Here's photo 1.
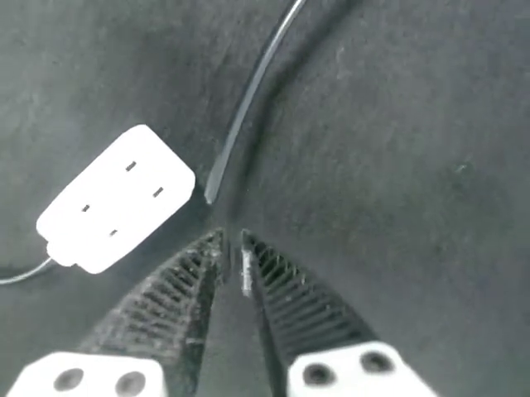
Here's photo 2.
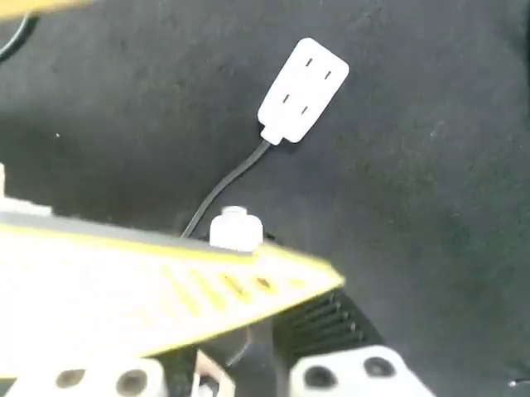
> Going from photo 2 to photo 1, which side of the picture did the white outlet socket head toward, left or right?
Left
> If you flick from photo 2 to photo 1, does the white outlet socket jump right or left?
Left
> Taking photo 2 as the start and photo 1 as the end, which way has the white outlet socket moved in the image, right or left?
Left
